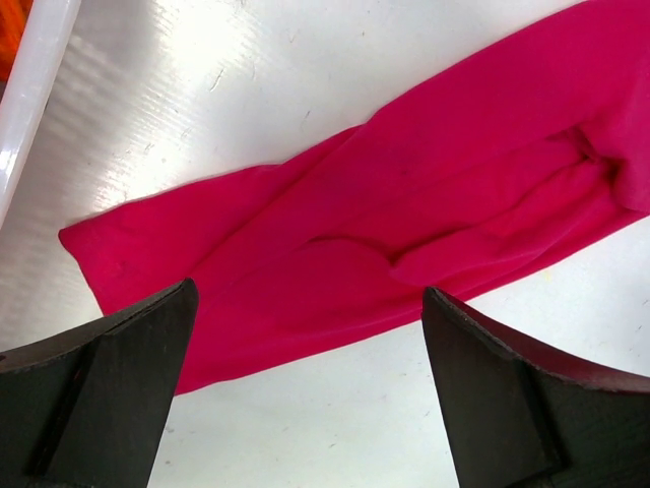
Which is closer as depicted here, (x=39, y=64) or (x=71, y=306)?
(x=39, y=64)

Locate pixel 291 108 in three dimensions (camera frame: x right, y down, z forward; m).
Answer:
(-0.022, -0.098, 0.280)

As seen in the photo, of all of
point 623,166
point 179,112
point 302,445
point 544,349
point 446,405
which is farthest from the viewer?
point 302,445

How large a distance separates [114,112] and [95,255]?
102mm

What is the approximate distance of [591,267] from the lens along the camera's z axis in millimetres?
405

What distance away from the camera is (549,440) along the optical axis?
6.5 centimetres

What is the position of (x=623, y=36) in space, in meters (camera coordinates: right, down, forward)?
(0.228, -0.160, 0.299)

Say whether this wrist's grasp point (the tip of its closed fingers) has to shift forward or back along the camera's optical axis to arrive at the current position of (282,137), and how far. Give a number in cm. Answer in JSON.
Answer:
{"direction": "forward", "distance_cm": 13.7}

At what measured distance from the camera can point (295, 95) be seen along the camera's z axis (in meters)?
0.278

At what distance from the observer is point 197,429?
14.46 inches

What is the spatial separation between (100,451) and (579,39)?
382 millimetres

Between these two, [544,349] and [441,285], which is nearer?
[544,349]

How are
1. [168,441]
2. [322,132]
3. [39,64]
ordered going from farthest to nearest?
[168,441], [322,132], [39,64]

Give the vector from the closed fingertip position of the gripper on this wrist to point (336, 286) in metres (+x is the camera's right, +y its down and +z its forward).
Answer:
(0.017, 0.016, 0.188)

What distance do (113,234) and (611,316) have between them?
50.6 cm

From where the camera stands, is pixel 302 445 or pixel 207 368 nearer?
pixel 207 368

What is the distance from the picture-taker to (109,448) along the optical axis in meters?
0.091

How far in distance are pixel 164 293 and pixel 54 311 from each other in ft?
0.741

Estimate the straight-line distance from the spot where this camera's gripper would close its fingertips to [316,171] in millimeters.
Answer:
162

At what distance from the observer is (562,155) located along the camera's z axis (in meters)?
0.336

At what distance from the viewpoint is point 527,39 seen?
29.5cm

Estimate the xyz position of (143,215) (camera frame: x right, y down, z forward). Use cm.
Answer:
(-12.8, -2.3, 28.2)

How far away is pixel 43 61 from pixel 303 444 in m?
0.383

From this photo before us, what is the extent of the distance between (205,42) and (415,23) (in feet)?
0.477

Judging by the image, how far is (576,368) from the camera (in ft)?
0.244

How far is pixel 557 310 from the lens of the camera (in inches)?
16.37

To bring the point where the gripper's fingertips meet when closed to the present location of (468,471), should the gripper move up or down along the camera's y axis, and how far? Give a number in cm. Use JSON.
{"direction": "down", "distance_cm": 4.0}
